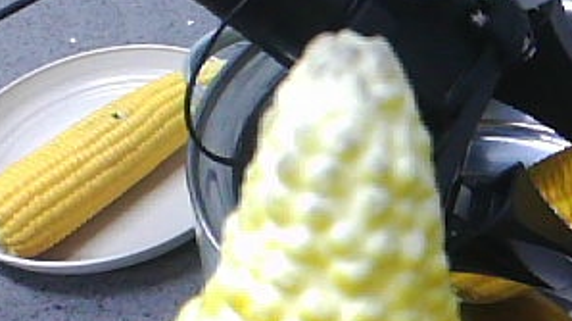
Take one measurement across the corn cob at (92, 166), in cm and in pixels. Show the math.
Actual size ≈ 4.7 cm
Opposite edges: (67, 129), (114, 199)
Size in pixels = √((114 - 67)² + (199 - 129)²) = 84 px
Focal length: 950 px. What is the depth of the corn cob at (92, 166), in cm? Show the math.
Distance = focal length · actual size / size in pixels = 950 · 4.7 / 84 = 53.2 cm
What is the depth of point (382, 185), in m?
0.10
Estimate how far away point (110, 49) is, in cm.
63.3
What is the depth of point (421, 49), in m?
0.31
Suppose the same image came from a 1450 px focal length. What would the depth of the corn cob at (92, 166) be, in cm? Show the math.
Distance = focal length · actual size / size in pixels = 1450 · 4.7 / 84 = 81.1 cm
